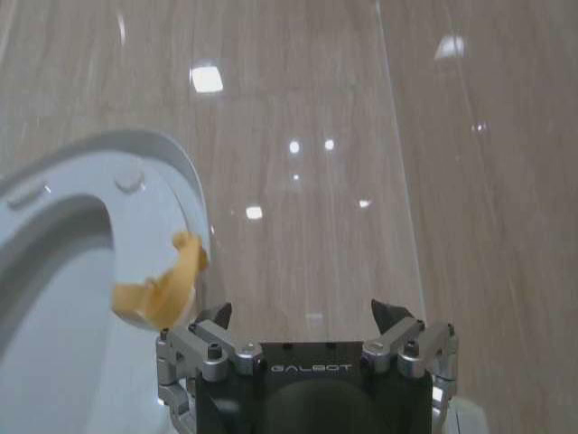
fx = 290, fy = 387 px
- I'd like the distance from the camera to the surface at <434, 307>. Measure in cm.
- 45.8 cm
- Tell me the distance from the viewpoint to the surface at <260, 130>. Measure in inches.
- 24.9 in
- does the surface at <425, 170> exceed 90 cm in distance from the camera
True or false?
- False
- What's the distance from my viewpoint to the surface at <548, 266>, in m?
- 0.239 m
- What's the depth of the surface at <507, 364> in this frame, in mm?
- 298 mm
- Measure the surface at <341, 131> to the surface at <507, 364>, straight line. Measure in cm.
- 40.5 cm
